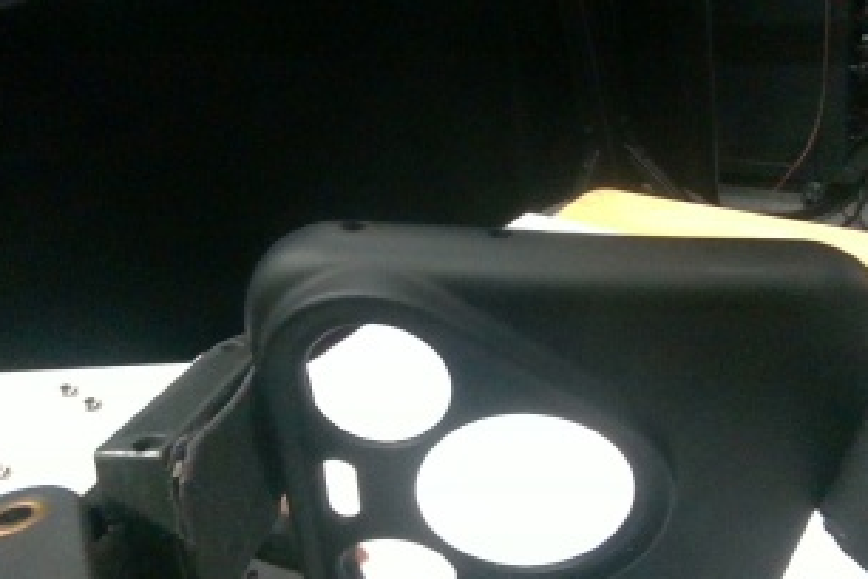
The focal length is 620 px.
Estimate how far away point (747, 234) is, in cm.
51.7
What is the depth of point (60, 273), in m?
0.83
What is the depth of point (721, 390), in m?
0.07
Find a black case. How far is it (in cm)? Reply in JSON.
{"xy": [693, 344], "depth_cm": 7.2}
